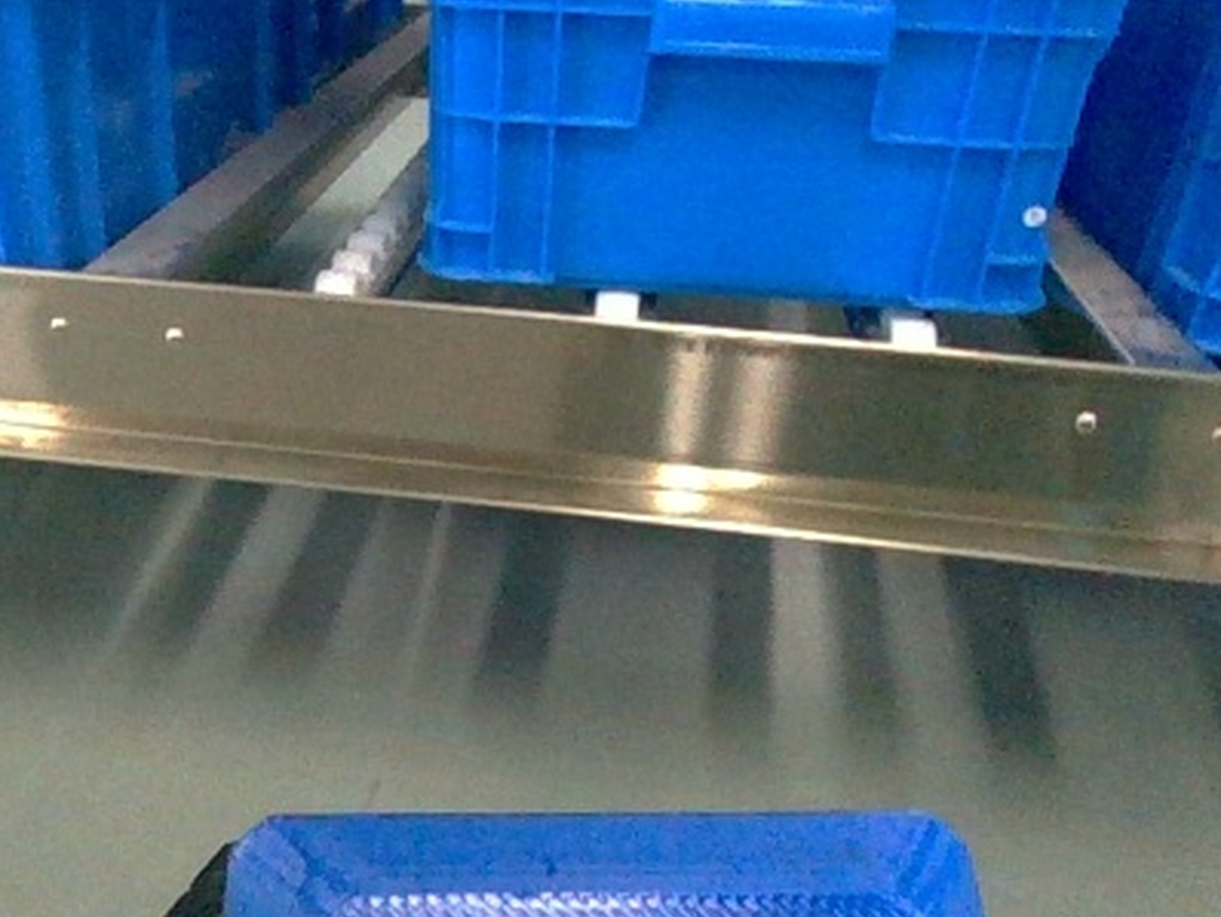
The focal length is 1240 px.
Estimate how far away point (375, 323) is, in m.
0.580
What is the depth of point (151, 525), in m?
1.063
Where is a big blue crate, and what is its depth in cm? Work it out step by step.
Position in the image: (771, 84)
Edge pixels: (435, 65), (1081, 105)
Span in the image = √((1081 − 435)² + (105 − 65)²) = 647 px
True span ≈ 30.8 cm
Depth = focal length × true span / span in the image = 1240 × 30.8 / 647 = 59.0 cm
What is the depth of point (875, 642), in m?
0.958
